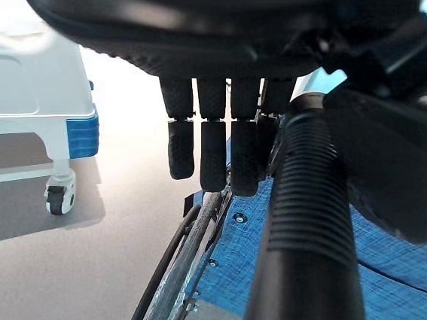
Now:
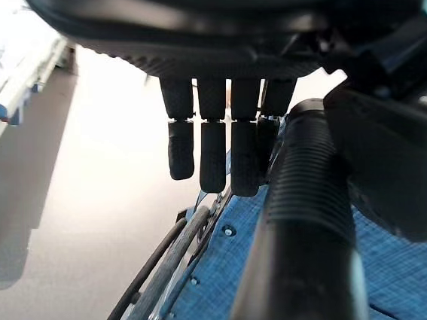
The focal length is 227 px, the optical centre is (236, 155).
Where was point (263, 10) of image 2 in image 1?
on the gripper
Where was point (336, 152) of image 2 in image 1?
on the gripper
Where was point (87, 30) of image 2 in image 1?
on the gripper
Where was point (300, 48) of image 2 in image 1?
on the gripper
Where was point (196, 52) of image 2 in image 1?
on the gripper
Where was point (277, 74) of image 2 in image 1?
on the gripper
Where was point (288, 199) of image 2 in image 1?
on the gripper
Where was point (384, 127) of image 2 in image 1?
on the gripper
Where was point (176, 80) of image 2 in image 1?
on the gripper
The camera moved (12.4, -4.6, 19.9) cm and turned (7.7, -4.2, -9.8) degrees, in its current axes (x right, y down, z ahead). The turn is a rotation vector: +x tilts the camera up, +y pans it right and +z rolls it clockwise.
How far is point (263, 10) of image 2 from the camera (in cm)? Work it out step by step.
Match in image 1: it moves with the camera, so can't triangulate
Estimated depth ≈ 4.9 cm
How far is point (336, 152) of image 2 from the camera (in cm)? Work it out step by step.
Match in image 1: it moves with the camera, so can't triangulate
Estimated depth ≈ 7.6 cm
